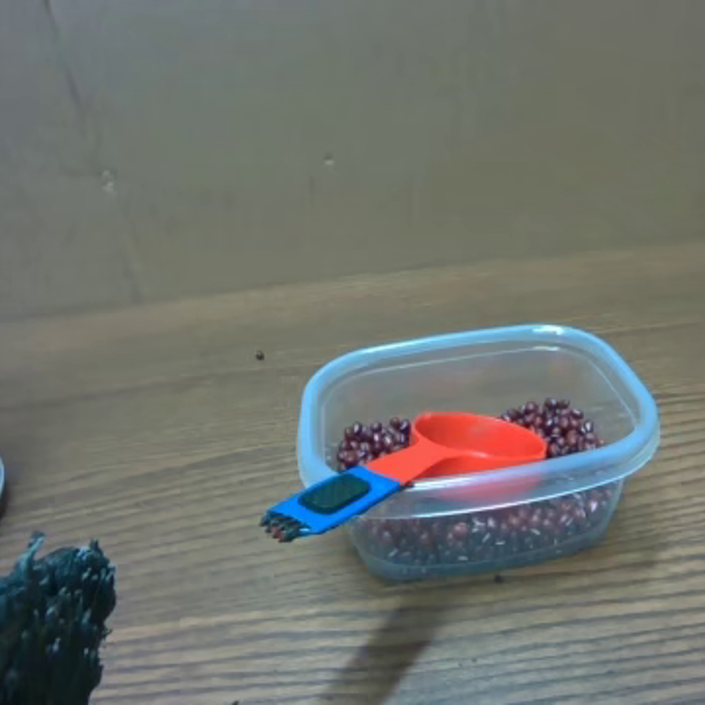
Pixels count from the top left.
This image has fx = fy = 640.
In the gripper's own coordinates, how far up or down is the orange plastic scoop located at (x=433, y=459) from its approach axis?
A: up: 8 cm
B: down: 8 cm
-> B
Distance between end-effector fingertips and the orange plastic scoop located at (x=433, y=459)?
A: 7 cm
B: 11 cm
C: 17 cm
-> C
